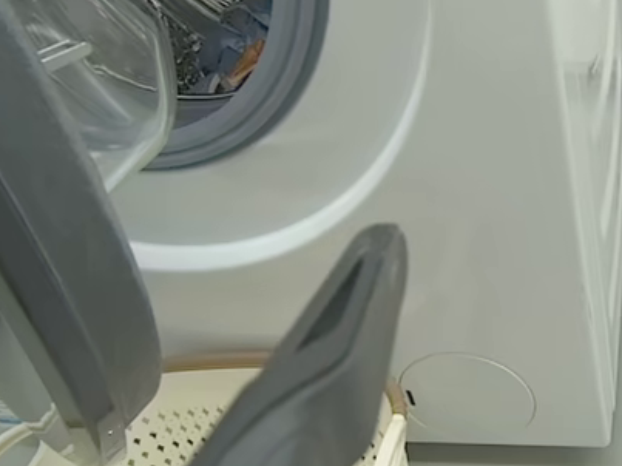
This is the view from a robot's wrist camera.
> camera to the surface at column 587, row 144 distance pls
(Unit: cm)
47.8 cm
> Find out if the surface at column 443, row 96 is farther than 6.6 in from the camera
yes
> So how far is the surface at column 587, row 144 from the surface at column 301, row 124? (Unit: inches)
7.3 in
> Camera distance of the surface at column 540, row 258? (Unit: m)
0.467 m
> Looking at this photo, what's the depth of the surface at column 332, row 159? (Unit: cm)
49.5 cm
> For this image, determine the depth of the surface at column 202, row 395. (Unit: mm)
634 mm
